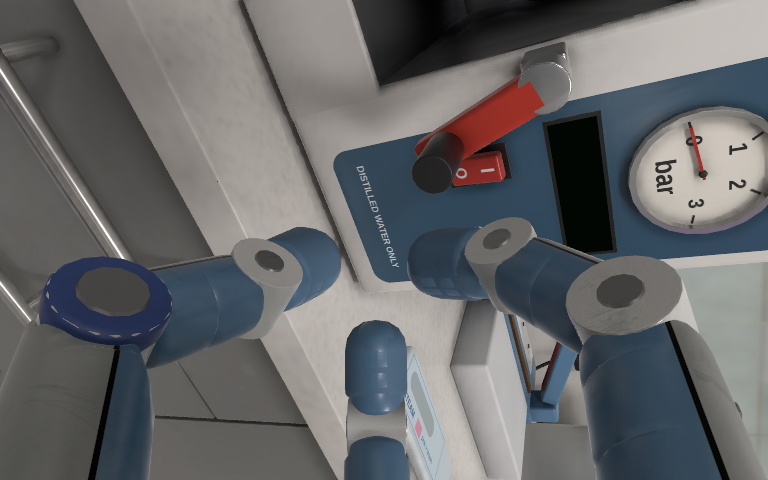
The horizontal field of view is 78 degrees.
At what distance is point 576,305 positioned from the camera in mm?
79

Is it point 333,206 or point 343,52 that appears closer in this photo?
point 343,52

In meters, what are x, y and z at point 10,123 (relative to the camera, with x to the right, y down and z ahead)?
(-0.258, -0.080, 0.330)

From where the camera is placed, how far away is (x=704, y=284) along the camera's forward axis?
852 millimetres

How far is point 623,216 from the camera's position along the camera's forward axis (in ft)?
0.86

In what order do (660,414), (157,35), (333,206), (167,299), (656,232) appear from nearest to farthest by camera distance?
(660,414) < (167,299) < (157,35) < (656,232) < (333,206)

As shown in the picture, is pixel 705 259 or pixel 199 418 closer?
pixel 705 259

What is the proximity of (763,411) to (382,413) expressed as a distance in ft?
3.78

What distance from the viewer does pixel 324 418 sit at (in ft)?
1.07

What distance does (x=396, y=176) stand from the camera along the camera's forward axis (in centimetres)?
29.3

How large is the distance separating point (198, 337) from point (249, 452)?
438 mm

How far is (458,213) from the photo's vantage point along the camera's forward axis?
29.3 centimetres

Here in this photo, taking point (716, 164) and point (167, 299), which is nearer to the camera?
point (167, 299)

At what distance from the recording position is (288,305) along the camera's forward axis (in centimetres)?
11.0

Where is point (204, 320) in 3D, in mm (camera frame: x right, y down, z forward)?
(-32, 14, 85)

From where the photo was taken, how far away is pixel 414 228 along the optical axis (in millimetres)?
309

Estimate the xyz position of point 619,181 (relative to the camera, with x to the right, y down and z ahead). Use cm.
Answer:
(12.5, -3.1, 25.3)

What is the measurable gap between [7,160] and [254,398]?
26.3 cm

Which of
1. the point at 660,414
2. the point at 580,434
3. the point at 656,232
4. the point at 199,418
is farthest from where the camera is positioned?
the point at 580,434

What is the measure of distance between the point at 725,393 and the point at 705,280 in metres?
0.95

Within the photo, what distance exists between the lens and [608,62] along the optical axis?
0.744 ft

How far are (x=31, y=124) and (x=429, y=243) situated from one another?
0.26 metres

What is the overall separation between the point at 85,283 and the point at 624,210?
25.9 cm
